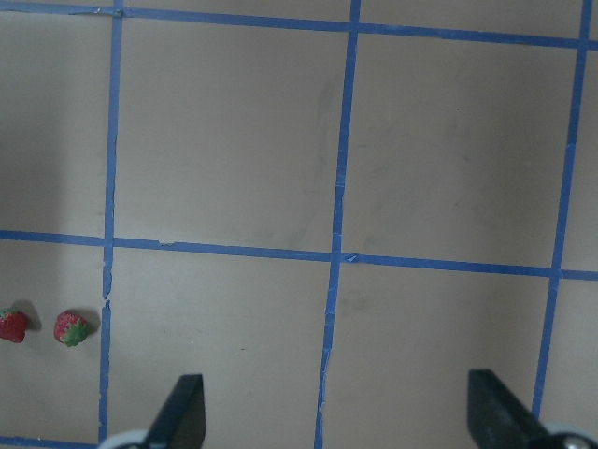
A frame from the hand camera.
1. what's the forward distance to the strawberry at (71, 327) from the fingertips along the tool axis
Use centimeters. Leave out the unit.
28.2
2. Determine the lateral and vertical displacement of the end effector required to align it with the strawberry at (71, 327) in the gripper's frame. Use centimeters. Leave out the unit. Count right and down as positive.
-25.4, 7.9
